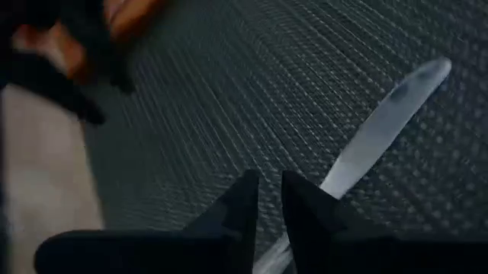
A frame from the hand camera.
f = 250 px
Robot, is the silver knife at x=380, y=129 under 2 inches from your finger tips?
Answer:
No.
